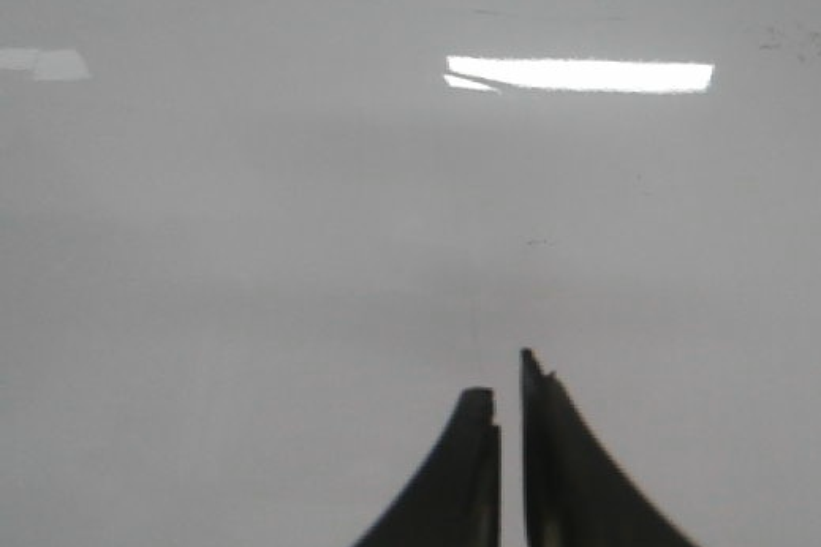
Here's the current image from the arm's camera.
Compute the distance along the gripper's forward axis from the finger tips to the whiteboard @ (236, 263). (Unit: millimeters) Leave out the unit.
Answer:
222
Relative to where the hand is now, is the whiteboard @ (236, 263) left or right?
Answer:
left
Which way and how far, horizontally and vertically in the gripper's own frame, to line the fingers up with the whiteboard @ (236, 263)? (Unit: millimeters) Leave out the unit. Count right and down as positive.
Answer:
[-123, 65]
